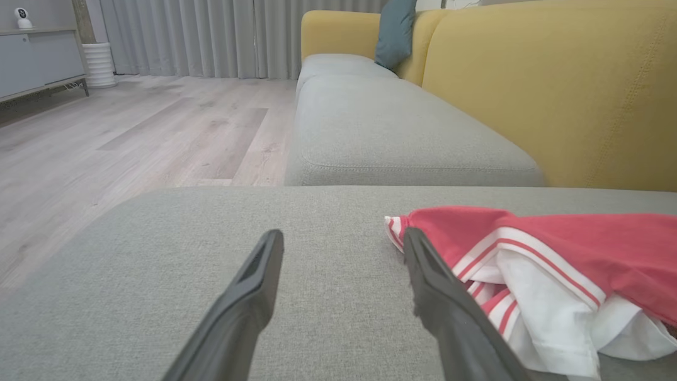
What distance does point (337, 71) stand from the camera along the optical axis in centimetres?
162.0

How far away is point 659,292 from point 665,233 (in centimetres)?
9.8

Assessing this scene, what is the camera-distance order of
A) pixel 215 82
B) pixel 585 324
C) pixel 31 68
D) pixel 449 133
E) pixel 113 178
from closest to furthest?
1. pixel 585 324
2. pixel 449 133
3. pixel 113 178
4. pixel 31 68
5. pixel 215 82

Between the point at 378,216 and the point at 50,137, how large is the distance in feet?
6.801

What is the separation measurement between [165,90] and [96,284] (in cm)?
302.7

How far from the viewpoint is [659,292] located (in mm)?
186

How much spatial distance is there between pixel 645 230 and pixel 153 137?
1940mm

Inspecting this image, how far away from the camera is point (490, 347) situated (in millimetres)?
60

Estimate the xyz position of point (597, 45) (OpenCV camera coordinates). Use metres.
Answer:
(0.513, -0.289, 0.599)

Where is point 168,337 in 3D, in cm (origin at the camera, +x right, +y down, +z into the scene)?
(-12.2, 10.5, 21.1)

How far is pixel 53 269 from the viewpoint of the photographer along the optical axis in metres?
0.285

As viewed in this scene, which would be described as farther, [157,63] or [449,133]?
[157,63]

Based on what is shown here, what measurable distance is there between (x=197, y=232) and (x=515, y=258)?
0.301 meters

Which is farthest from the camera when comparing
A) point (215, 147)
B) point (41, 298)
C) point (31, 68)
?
point (31, 68)

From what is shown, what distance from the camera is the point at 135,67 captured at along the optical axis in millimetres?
3442

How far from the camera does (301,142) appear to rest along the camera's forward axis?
70.9 cm

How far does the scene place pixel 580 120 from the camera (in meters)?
0.627

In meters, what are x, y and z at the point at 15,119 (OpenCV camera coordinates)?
(-2.054, -0.458, 1.902)

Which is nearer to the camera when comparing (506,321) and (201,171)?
(506,321)

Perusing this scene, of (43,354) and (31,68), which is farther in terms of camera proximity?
(31,68)

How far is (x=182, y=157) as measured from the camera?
57.76 inches

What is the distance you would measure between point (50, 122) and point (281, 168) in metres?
1.618

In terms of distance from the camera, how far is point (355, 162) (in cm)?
61.8
